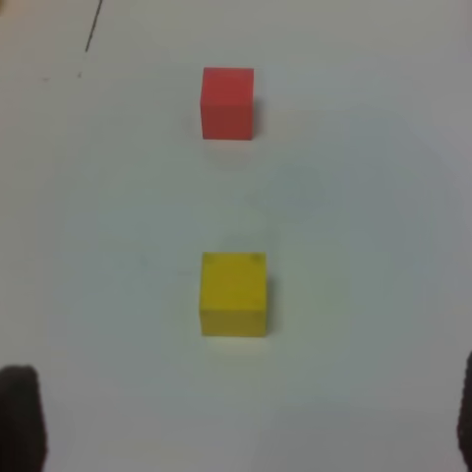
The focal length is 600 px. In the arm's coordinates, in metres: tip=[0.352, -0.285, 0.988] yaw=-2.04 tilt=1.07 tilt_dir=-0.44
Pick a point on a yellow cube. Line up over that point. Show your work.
Yellow cube: pixel (233, 293)
Where the gripper would land: below the image
Offset right in the image ≈ -0.003 m
Offset up in the image ≈ 0.142 m
Image right, in the arm's axes = (cos(yaw), sin(yaw)) = (cos(-2.04), sin(-2.04)) = (-0.452, -0.892)
Image up, in the arm's axes = (-sin(yaw), cos(yaw)) = (0.892, -0.452)
Move = offset right × image right + offset up × image up = -0.003 × (-0.452, -0.892) + 0.142 × (0.892, -0.452) = (0.128, -0.062) m
Target = tip + move = (0.352, -0.285) + (0.128, -0.062) = (0.480, -0.347) m
Distance to move = √(0.128² + (-0.062)²) = 0.142 m
Lined up before the move (within 0.02 m)? 0.142 ≥ 0.02, so no
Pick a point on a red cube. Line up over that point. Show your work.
Red cube: pixel (226, 103)
Where the gripper would land: below the image
Offset right in the image ≈ -0.002 m
Offset up in the image ≈ 0.305 m
Image right, in the arm's axes = (cos(yaw), sin(yaw)) = (cos(-2.04), sin(-2.04)) = (-0.452, -0.892)
Image up, in the arm's axes = (-sin(yaw), cos(yaw)) = (0.892, -0.452)
Move = offset right × image right + offset up × image up = -0.002 × (-0.452, -0.892) + 0.305 × (0.892, -0.452) = (0.273, -0.136) m
Target = tip + move = (0.352, -0.285) + (0.273, -0.136) = (0.625, -0.421) m
Distance to move = √(0.273² + (-0.136)²) = 0.305 m
Lined up before the move (within 0.02 m)? 0.305 ≥ 0.02, so no
